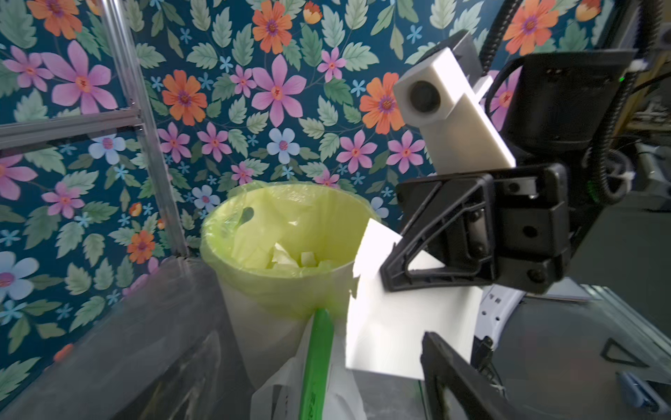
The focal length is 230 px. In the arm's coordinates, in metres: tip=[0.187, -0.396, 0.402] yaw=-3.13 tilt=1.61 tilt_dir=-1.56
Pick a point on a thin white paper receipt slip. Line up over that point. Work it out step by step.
Thin white paper receipt slip: pixel (390, 320)
Where the gripper would land: below the picture
Offset right in the picture ≈ 0.039 m
Offset up in the picture ≈ 0.035 m
Picture right, in the arm's axes = (cos(yaw), sin(yaw)) = (cos(-3.13), sin(-3.13)) = (-1.000, -0.012)
Picture up, in the arm's axes = (-sin(yaw), cos(yaw)) = (0.012, -1.000)
Move = offset right × picture right + offset up × picture up = 0.039 × (-1.000, -0.012) + 0.035 × (0.012, -1.000) = (-0.039, -0.035) m
Goal = tip + move = (0.187, -0.396) + (-0.039, -0.035) = (0.148, -0.431) m
Distance to move = √((-0.039)² + (-0.035)²) = 0.052 m
Lined up to begin with (within 0.02 m)? 0.052 ≥ 0.02, so no
